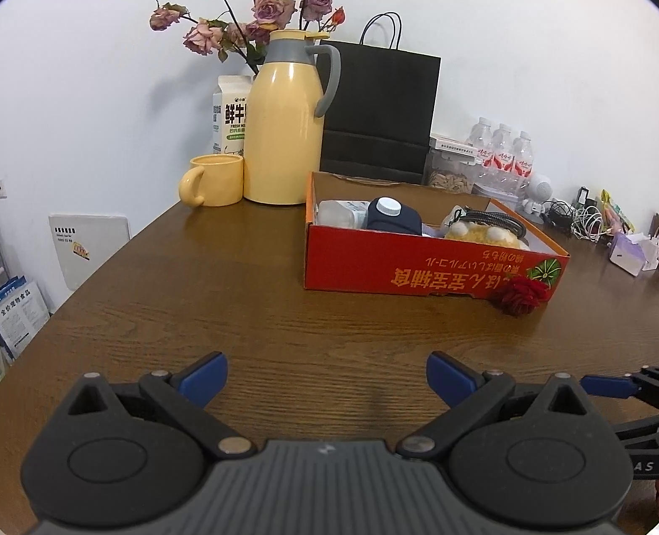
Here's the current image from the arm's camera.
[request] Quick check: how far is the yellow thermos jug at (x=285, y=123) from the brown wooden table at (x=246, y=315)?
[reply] 0.336 m
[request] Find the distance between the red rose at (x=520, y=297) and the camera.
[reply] 0.289 m
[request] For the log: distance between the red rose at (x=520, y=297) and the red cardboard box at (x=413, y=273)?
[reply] 0.123 m
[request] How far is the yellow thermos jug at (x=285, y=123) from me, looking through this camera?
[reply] 0.463 m
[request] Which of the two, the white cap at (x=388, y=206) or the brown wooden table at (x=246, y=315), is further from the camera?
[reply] the white cap
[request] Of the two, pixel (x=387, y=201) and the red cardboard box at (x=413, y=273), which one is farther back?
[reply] pixel (x=387, y=201)
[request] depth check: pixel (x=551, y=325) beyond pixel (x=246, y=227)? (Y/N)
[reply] N
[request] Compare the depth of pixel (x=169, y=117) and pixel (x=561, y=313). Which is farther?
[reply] pixel (x=169, y=117)
